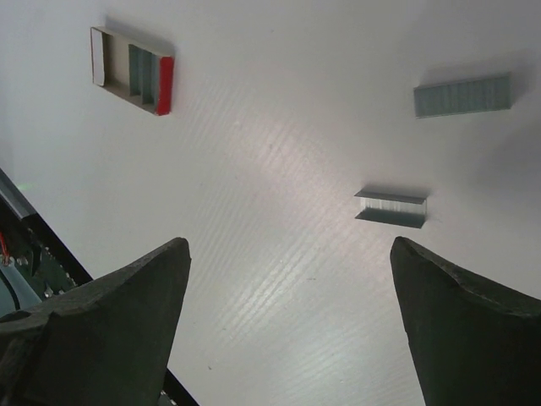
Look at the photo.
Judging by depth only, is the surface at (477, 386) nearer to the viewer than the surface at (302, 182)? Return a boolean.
True
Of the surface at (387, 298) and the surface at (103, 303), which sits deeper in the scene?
The surface at (387, 298).
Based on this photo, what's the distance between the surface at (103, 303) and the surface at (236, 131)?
148 mm.
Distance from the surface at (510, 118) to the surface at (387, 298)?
110 mm.
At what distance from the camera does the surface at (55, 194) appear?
388 mm.
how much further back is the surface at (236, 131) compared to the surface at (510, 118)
82 mm.
